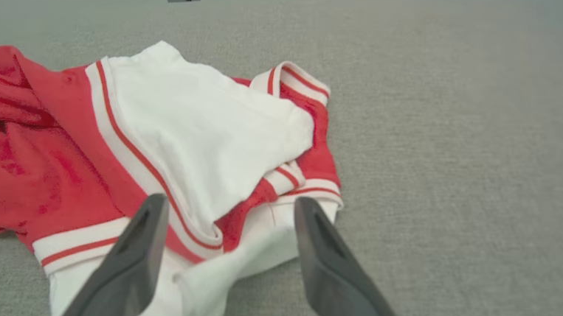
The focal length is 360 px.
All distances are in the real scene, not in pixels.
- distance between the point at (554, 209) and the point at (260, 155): 6.0 inches
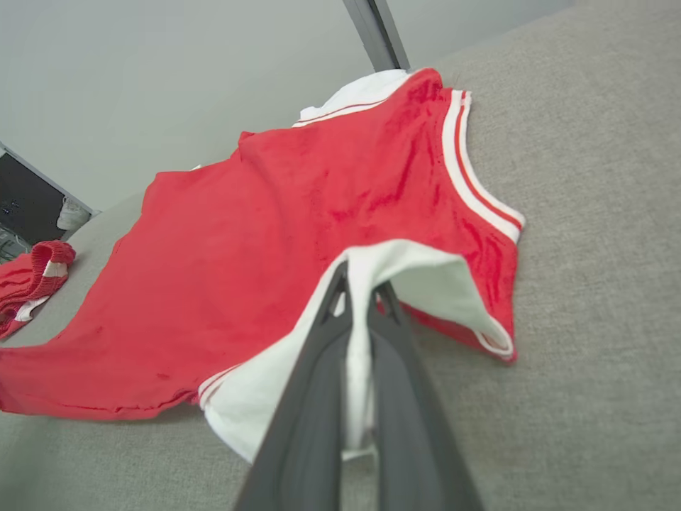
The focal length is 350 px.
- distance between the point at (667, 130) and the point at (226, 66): 28.2 inches
